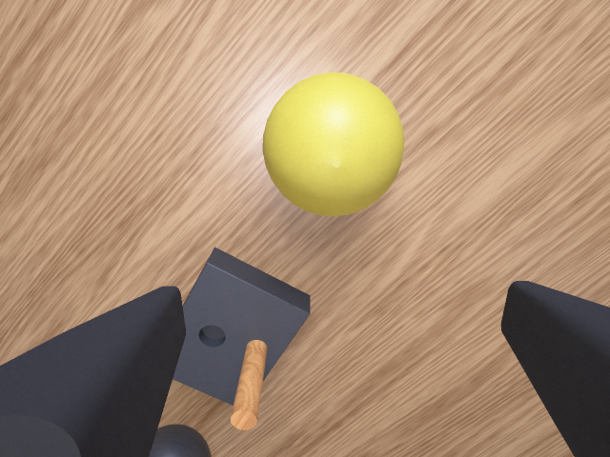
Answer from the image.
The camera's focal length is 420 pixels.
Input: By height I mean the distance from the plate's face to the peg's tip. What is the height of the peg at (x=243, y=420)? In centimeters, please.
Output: 6
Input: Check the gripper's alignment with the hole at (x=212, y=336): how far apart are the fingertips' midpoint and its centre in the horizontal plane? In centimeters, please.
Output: 12
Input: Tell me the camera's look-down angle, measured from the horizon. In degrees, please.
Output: 67
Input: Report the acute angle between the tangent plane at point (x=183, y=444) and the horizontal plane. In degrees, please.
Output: 88
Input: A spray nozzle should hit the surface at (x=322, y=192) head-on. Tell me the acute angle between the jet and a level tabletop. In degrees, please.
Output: 65
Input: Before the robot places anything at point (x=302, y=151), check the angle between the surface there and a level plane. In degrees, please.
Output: 24
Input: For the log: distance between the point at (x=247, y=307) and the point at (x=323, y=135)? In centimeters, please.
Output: 13
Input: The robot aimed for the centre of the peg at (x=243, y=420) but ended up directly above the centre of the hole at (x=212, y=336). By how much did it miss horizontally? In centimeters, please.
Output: 3
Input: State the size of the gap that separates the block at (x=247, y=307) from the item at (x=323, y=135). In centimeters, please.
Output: 6
